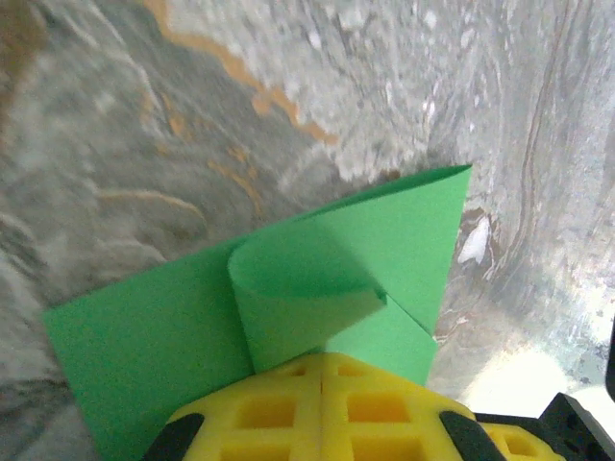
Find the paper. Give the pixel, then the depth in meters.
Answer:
[144,355], 0.059 meters

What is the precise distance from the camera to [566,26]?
0.398 ft

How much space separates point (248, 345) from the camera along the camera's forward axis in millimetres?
73

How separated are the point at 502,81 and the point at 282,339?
0.09 metres

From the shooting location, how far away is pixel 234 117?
0.06 m

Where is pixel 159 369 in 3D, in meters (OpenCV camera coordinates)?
(-0.025, 0.023, 0.061)

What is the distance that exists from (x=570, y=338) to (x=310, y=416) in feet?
1.48

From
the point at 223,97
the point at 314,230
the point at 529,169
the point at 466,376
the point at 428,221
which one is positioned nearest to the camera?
the point at 223,97

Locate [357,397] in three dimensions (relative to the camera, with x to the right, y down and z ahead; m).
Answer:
(0.009, 0.031, 0.071)

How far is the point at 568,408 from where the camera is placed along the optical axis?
0.17 metres

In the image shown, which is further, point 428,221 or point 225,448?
point 428,221

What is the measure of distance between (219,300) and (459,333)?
0.12 meters

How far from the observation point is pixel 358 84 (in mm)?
70

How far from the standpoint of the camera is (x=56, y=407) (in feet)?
0.17

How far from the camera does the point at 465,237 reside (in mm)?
126

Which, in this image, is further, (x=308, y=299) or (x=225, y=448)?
(x=308, y=299)

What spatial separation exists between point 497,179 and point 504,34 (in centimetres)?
4.7

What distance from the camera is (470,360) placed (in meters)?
0.18
